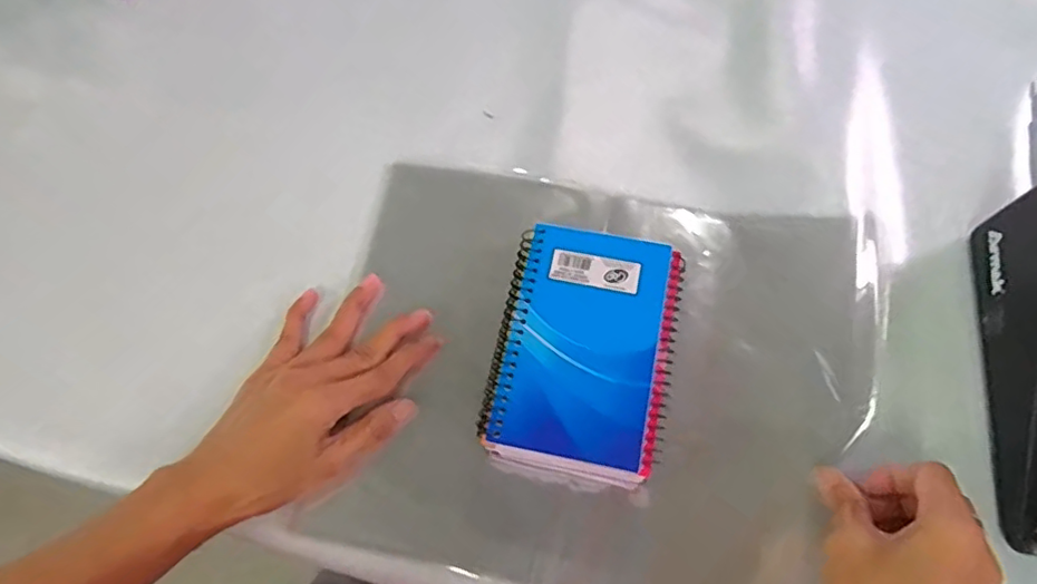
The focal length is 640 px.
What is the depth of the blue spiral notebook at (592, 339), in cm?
35.0
